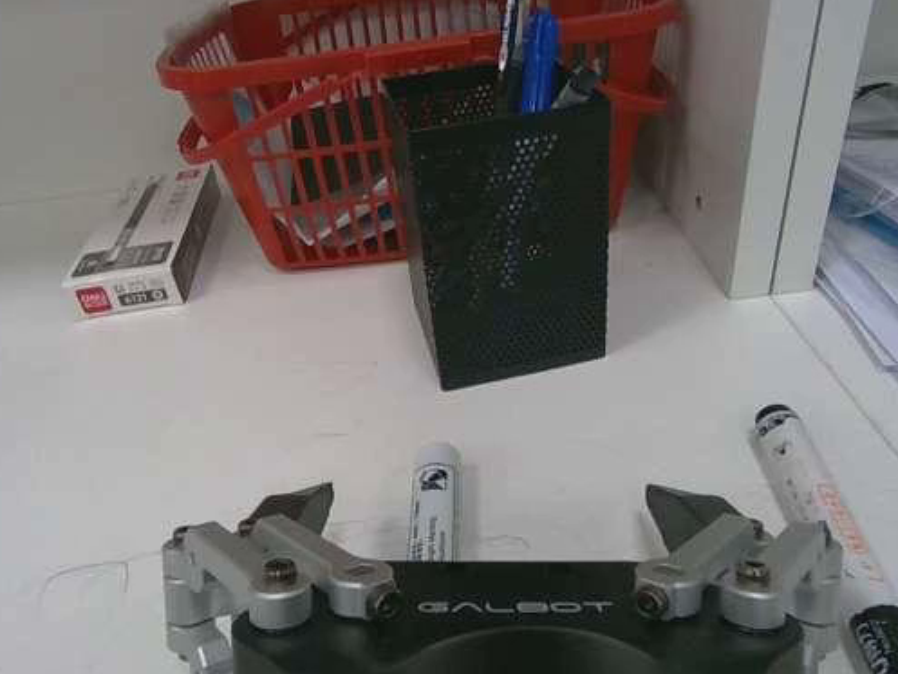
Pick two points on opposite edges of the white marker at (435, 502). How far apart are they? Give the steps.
Real size ≈ 1.7 cm
Endpoints: (411, 501), (462, 504)
Apparent size = √((462 − 411)² + (504 − 501)²) = 51 px
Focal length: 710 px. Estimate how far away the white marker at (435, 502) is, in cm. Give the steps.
Distance from the camera = focal length × real size / apparent size = 710 × 1.7 / 51 = 23.7 cm
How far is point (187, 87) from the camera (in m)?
0.315
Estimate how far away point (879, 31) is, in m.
0.489
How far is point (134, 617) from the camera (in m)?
0.219
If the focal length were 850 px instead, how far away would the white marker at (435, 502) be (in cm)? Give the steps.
Distance from the camera = focal length × real size / apparent size = 850 × 1.7 / 51 = 28.3 cm
